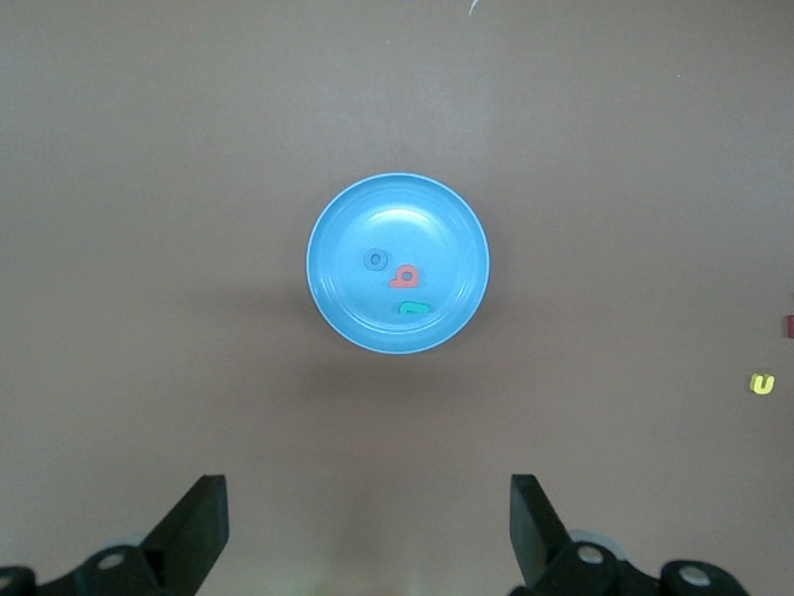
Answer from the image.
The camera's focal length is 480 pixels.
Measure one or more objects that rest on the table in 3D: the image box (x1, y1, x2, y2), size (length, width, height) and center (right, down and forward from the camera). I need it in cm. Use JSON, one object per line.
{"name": "blue plate", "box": [306, 173, 490, 354], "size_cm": [19.2, 19.1, 2.1], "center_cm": [0.1, -3.6, 53.4]}

